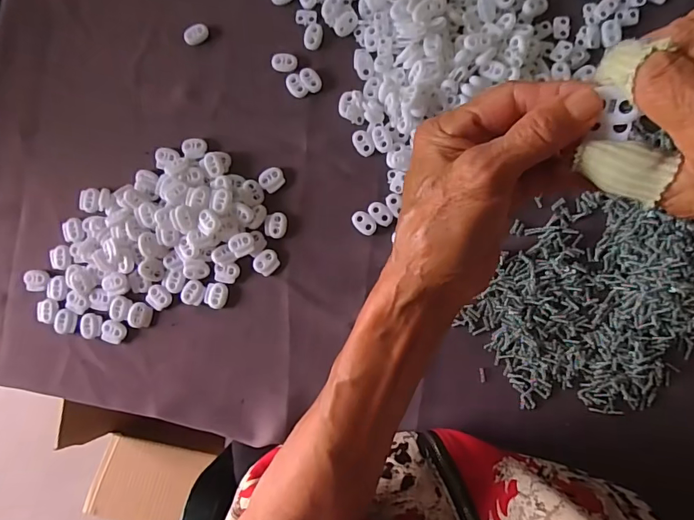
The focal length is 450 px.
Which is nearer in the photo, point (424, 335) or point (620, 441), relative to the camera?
point (424, 335)

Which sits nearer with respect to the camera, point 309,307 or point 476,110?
point 476,110

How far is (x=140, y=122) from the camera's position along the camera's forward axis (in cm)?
40.9

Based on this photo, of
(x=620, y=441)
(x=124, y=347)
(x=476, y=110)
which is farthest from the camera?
(x=124, y=347)

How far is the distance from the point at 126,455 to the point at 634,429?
2.292 feet

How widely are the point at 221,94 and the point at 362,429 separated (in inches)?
12.42

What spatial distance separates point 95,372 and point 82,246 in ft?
0.369

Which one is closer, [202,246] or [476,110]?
[476,110]

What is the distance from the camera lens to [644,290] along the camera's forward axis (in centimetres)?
35.1

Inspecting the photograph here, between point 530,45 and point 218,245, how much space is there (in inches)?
12.19

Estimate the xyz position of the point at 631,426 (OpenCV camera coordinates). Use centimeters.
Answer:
(22.2, 13.0, 35.4)

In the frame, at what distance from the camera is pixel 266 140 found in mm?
402

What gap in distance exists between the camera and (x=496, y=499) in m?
0.294

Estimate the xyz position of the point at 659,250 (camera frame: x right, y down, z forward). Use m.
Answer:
(0.241, -0.007, 0.351)

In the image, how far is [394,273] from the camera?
0.716 feet

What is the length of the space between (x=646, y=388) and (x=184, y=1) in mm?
508

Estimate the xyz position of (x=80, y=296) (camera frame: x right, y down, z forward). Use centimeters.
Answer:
(-23.6, 3.3, 40.2)

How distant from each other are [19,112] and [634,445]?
60.2 cm

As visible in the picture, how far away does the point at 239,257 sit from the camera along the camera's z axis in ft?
1.272

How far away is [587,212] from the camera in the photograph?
0.366 metres

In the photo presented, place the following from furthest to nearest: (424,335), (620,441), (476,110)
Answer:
1. (620,441)
2. (424,335)
3. (476,110)

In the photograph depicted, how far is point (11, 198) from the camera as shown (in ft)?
1.371

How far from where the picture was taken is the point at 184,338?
15.53 inches
